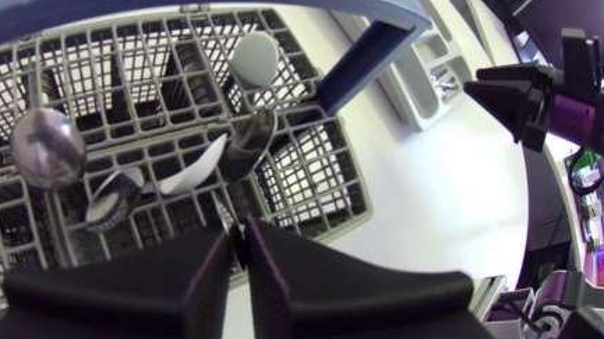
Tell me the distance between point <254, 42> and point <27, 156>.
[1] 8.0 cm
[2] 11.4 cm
[2] 11.4 cm
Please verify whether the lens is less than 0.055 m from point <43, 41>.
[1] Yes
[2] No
[2] No
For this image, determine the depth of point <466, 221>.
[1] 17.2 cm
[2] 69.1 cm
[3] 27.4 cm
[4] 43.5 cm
[4] 43.5 cm
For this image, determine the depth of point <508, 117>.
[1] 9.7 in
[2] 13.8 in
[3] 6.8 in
[1] 9.7 in
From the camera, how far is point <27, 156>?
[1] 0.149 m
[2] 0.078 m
[2] 0.078 m
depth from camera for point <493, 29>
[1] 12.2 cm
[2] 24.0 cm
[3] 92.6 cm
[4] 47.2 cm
[3] 92.6 cm
